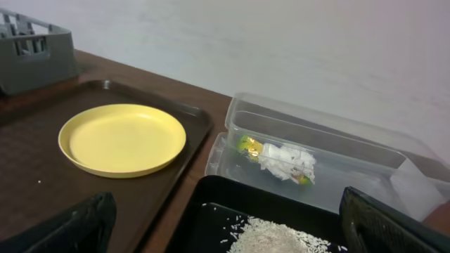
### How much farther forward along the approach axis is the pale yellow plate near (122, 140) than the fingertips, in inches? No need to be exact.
10

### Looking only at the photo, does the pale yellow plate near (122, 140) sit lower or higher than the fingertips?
higher

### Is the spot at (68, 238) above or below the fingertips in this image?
below

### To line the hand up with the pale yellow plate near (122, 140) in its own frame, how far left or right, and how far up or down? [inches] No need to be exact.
7 to the left and 4 down

